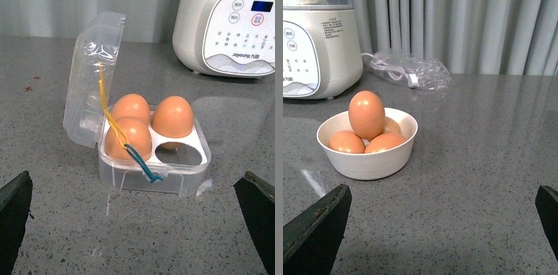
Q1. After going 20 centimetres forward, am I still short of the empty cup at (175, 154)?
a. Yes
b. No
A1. b. No

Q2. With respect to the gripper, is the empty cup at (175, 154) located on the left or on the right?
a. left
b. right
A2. b. right

